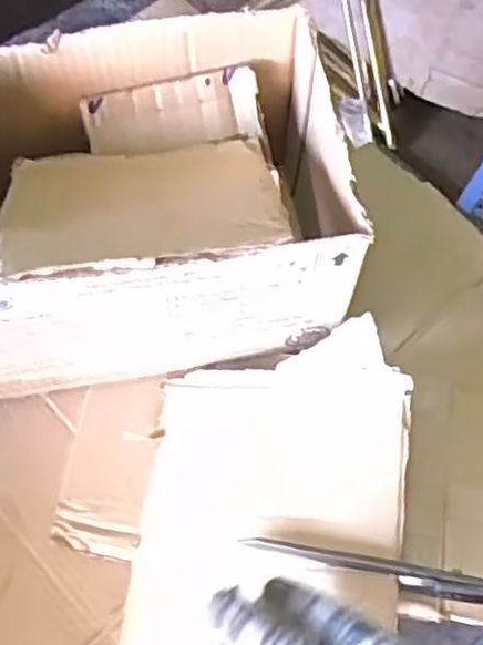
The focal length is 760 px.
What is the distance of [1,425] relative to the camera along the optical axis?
1.725 feet

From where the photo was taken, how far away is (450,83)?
143.2 centimetres

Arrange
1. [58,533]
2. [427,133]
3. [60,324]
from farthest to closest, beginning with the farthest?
[427,133] > [58,533] > [60,324]

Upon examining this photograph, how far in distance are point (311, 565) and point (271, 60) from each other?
33.5cm

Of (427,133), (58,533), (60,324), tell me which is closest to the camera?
(60,324)

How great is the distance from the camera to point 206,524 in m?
0.490

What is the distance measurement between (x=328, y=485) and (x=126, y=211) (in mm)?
213

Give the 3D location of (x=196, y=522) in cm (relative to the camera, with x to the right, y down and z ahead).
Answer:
(-2.9, 13.1, 49.4)

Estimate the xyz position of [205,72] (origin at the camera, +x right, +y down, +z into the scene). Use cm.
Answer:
(-2.5, -17.1, 52.3)

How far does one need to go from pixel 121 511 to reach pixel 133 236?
0.193 metres

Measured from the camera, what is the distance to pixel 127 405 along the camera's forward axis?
0.538m

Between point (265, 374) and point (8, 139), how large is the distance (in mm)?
241

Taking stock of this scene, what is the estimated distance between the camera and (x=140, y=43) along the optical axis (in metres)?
0.497

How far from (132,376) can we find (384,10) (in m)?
1.120

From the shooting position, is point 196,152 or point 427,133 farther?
point 427,133

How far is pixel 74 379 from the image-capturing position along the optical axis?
526 millimetres

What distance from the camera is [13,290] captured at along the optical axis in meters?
0.409

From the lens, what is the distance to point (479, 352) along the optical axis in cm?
57.4

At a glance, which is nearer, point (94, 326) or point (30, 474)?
point (94, 326)

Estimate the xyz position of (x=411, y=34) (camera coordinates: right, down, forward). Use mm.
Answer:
(311, -526, 1405)

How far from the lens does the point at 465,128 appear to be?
1.518 meters

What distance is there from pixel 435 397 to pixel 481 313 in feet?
0.274

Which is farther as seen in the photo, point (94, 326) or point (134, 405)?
point (134, 405)
